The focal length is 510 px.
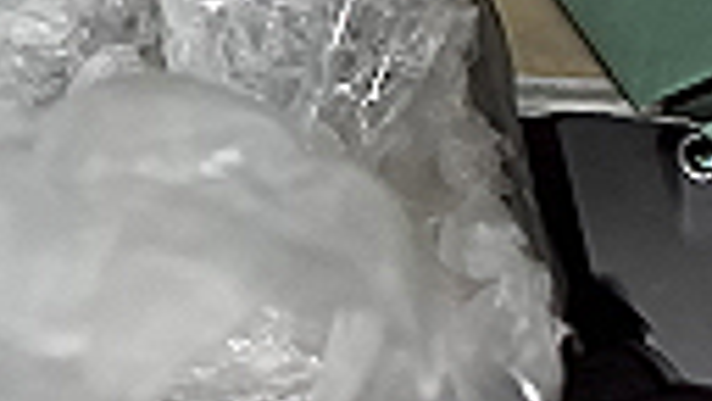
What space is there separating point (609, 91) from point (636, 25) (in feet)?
0.461

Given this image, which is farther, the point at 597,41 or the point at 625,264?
the point at 597,41

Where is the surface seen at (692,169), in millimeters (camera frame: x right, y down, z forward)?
(394, -36, 576)

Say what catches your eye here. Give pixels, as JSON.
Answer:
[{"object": "trash bag", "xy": [191, 203]}]

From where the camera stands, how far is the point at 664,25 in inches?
33.53

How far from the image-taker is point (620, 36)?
0.918 m

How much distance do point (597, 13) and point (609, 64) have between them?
100 mm

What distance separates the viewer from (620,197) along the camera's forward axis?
54.4 centimetres

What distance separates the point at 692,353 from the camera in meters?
0.518

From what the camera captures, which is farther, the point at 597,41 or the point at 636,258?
the point at 597,41

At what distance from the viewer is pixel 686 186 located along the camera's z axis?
572 mm

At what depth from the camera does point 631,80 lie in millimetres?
952

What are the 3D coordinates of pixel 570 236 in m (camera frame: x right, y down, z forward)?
(0.227, 0.038, 0.528)

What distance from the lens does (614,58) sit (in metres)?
0.952

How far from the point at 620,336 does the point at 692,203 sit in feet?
0.642

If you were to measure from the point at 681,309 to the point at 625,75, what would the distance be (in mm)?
586

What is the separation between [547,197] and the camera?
21.57 inches
